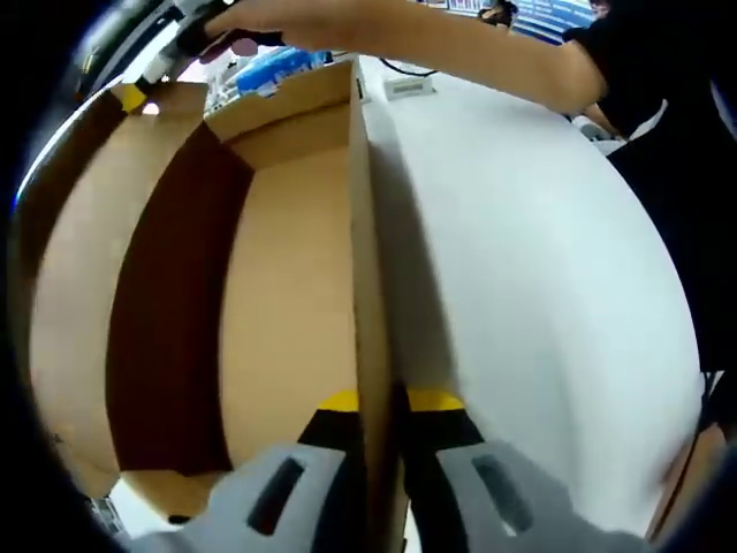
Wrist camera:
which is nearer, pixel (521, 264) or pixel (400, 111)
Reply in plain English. Pretty sure it's pixel (521, 264).
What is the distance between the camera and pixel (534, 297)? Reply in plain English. Approximately 0.131 m.
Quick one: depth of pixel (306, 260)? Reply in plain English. 0.164 m.
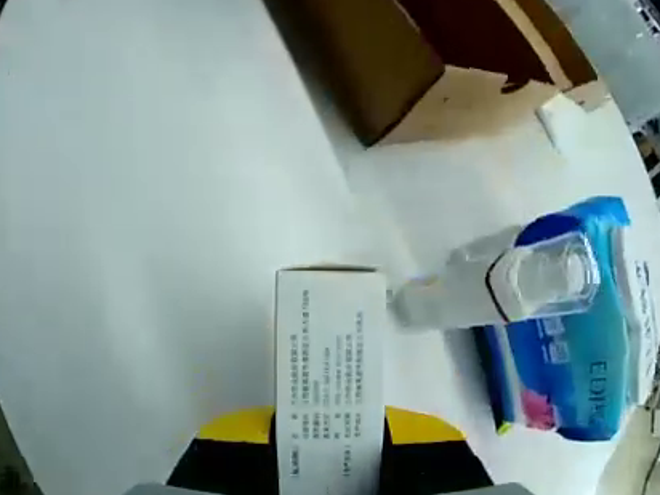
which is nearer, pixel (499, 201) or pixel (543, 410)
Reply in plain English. Pretty sure it's pixel (543, 410).
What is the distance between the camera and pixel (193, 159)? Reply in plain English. Approximately 0.190 m.
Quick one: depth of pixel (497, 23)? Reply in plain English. 0.241 m.
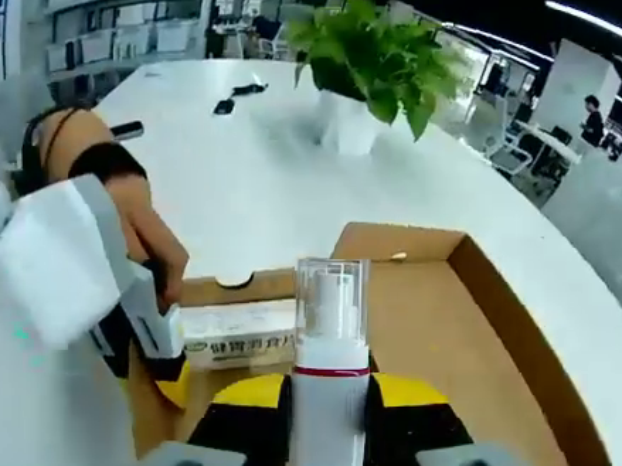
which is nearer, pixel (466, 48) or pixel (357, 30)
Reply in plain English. Pretty sure it's pixel (357, 30).
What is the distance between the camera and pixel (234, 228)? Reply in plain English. Approximately 0.389 m.
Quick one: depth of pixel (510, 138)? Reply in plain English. 2.208 m.
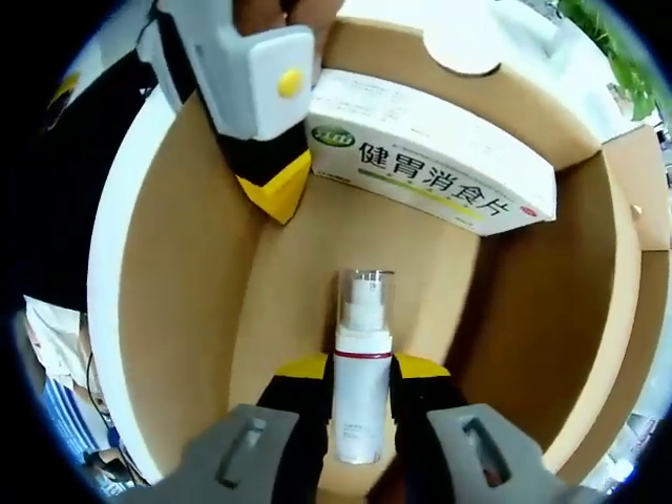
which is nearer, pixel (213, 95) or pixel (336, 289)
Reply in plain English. Pretty sure it's pixel (213, 95).
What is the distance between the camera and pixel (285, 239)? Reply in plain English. Approximately 0.127 m.
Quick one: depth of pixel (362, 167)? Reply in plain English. 0.099 m.
